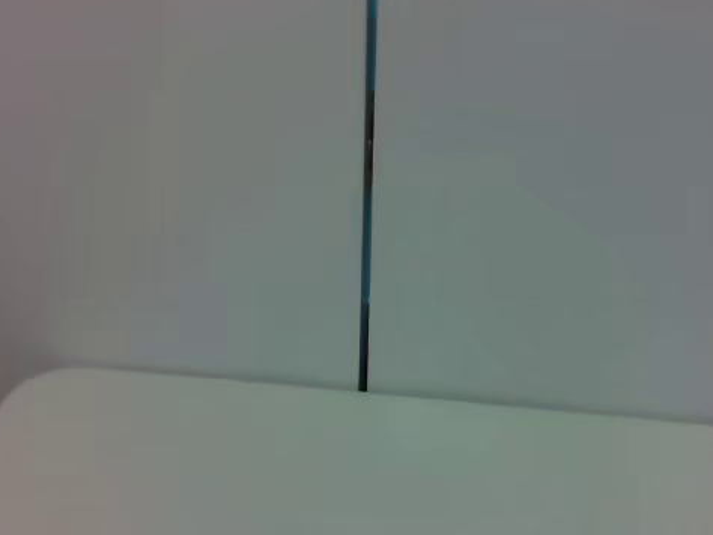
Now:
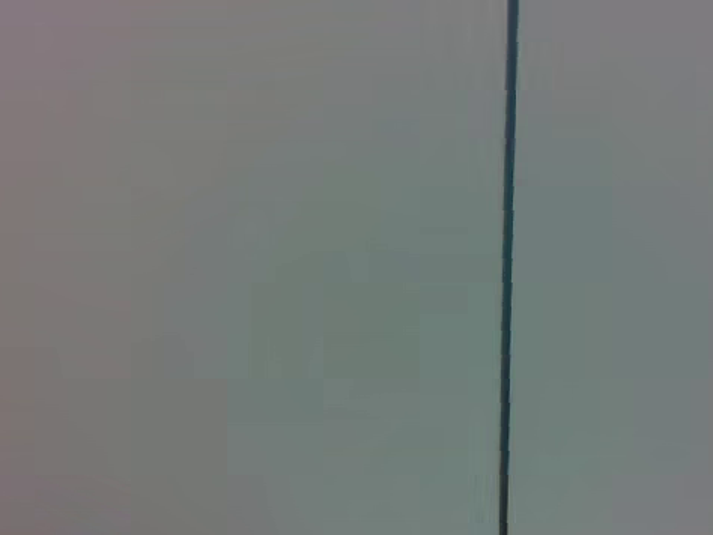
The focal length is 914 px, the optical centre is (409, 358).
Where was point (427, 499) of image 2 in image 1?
[296, 140]
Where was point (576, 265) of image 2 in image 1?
out of view
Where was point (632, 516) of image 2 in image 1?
[516, 149]
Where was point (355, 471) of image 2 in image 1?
[209, 109]
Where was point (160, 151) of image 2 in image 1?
out of view
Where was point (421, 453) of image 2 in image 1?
[287, 85]
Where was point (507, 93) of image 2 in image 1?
out of view
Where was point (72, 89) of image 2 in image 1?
out of view
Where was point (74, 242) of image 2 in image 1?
out of view
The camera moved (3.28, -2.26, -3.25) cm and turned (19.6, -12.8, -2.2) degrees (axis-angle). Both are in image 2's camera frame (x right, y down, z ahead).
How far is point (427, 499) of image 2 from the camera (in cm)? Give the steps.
Same point in image 1: (296, 140)
Lens distortion: small
With the camera's turn undone = (296, 140) rotated by (-19.6, 12.8, 2.2) degrees = (506, 458)
Shift in x = 506 − 427 = 79 px
Pixels from centre = 506 − 409 = 97 px
Depth = (focal length × move right − pixels from centre × move ahead) / shift = (914 × 3.28 − 97 × (-3.25)) / 79 = (2997.92 − (-315.25)) / 79 = 3313.17 / 79 = 41.9 cm
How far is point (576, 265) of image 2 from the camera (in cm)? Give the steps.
Same point in image 1: out of view, so can't triangulate
Depth by eye ≈ 38.1 cm
